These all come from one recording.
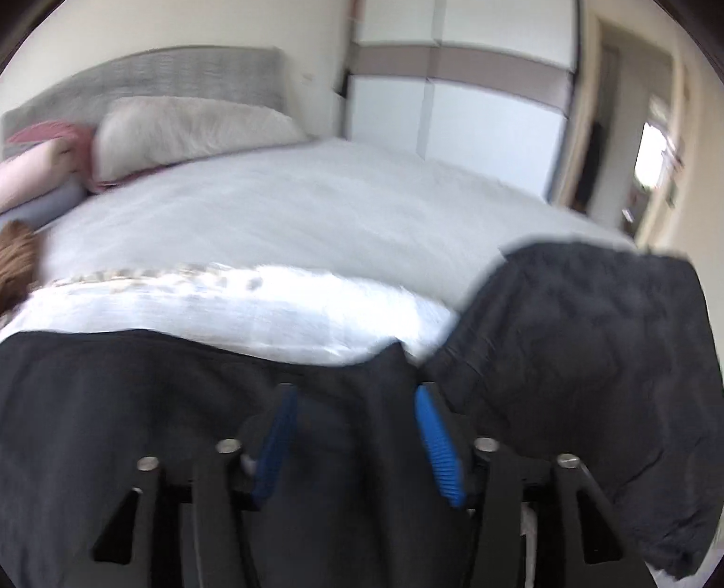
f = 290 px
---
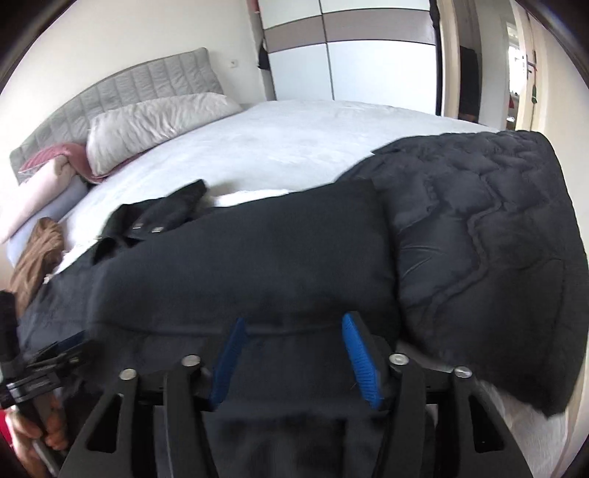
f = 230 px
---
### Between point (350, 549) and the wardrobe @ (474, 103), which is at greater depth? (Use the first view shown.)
the wardrobe @ (474, 103)

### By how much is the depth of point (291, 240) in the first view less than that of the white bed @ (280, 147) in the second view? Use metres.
0.123 meters

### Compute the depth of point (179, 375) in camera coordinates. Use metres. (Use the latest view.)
about 0.062 meters

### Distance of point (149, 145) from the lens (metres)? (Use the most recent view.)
about 0.829 meters

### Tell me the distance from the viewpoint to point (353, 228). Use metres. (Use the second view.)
about 0.182 meters

